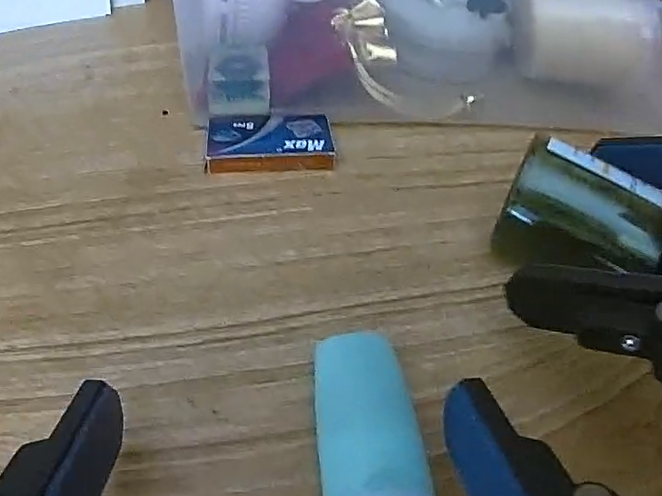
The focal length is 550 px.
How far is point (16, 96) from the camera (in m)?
0.240
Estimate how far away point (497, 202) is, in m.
0.194
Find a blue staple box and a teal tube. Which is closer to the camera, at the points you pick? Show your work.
Blue staple box: pixel (270, 143), depth ~ 20.2 cm
Teal tube: pixel (379, 473), depth ~ 11.0 cm
Compare the depths: 11.0 < 20.2
Answer: teal tube
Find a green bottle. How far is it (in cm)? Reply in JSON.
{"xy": [588, 216], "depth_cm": 14.0}
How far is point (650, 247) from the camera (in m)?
0.132
